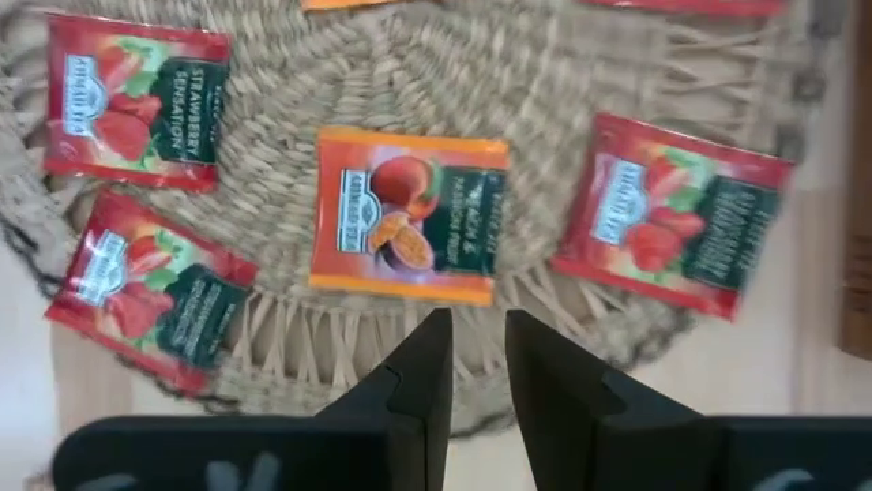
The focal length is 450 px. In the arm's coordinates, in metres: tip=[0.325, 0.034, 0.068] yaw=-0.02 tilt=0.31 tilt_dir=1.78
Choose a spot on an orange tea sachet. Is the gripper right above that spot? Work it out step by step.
Orange tea sachet: pixel (410, 188)
Spot straight below the gripper: (475, 280)
Offset right in the picture ~ -0.028 m
Offset up in the picture ~ 0.038 m
Picture right, in the arm's axes = (cos(yaw), sin(yaw)) = (cos(-0.02), sin(-0.02)) = (1.000, -0.020)
Picture up, in the arm's axes = (-sin(yaw), cos(yaw)) = (0.020, 1.000)
Move = offset right * picture right + offset up * picture up = -0.028 * (1.000, -0.020) + 0.038 * (0.020, 1.000) = (-0.027, 0.039) m
Target = tip + move = (0.325, 0.034) + (-0.027, 0.039) = (0.298, 0.073) m
Length of the move = sqrt((-0.027)**2 + 0.039**2) = 0.047 m
Lined up (within 0.02 m)? 0.047 >= 0.02, so no
